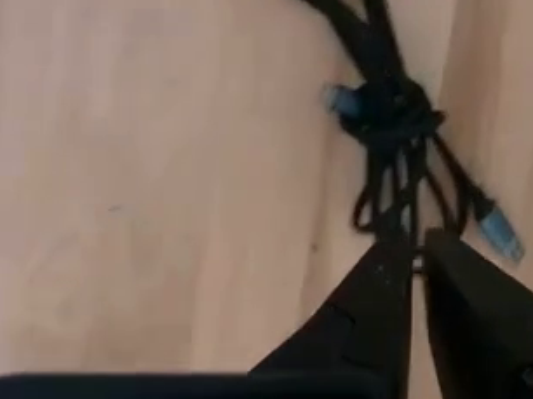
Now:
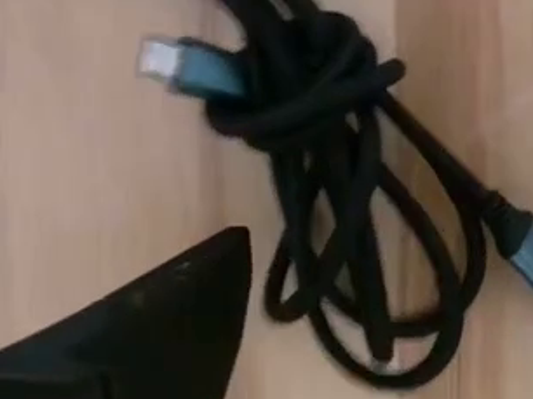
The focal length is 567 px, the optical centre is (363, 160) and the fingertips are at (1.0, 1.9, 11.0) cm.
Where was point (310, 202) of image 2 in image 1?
[382, 173]
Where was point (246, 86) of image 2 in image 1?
[361, 112]
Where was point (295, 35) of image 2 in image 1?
[392, 86]
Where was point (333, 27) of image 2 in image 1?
[413, 92]
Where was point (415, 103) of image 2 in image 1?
[448, 135]
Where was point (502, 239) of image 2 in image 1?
[478, 210]
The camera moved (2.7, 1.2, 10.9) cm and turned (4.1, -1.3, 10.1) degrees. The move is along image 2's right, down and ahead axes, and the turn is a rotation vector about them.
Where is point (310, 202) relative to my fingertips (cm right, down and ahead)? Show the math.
In image 1: (382, 173)
Lens distortion: small
Without the rotation = (382, 173) rotated by (-4.1, 1.3, -10.1) degrees = (401, 209)
Disparity in x = 401 - 310 = 91 px
Pixels from centre = 401 - 363 = 38 px
Depth = (focal length * move right - pixels from centre * move ahead) / disparity = (567 * 2.7 - 38 * 10.9) / 91 = (1530.9 - 414.2) / 91 = 1116.7 / 91 = 12.3 cm
Right of the camera = (x - centre x) * depth / focal length = (310 - 363) * 12.3 / 567 = -1.1 cm
Down from the camera = (y - centre y) * depth / focal length = (202 - 160) * 12.3 / 567 = 0.9 cm
Offset = (right, down, depth) - fingertips = (-1.1, 0.9, 12.3) - (1.0, 1.9, 11.0) = (-2.1, -1.0, 1.3) cm
Would the fingertips close on that exact spot? no
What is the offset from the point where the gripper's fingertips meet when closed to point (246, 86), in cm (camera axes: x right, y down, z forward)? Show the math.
In image 1: (361, 112)
Lens distortion: small
Without the rotation = (361, 112) rotated by (-4.1, 1.3, -10.1) degrees = (369, 152)
Disparity in x = 369 - 246 = 123 px
Pixels from centre = 369 - 363 = 6 px
Depth = (focal length * move right - pixels from centre * move ahead) / disparity = (567 * 2.7 - 6 * 10.9) / 123 = (1530.9 - 65.4) / 123 = 1465.5 / 123 = 11.9 cm
Right of the camera = (x - centre x) * depth / focal length = (246 - 363) * 11.9 / 567 = -2.5 cm
Down from the camera = (y - centre y) * depth / focal length = (86 - 160) * 11.9 / 567 = -1.6 cm
Offset = (right, down, depth) - fingertips = (-2.5, -1.6, 11.9) - (1.0, 1.9, 11.0) = (-3.5, -3.5, 0.9) cm
Would the fingertips close on that exact spot? no
